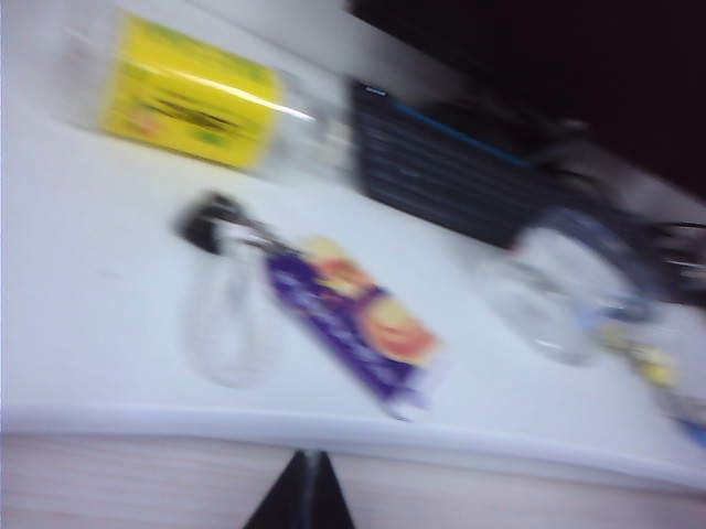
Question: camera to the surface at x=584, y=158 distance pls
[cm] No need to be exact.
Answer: Its depth is about 70 cm.

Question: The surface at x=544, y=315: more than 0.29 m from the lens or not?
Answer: yes

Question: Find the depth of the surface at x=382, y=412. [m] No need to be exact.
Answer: 0.23 m.

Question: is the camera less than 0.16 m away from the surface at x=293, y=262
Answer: no

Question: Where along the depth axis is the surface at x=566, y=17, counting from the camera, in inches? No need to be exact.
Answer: Its depth is about 18 in.

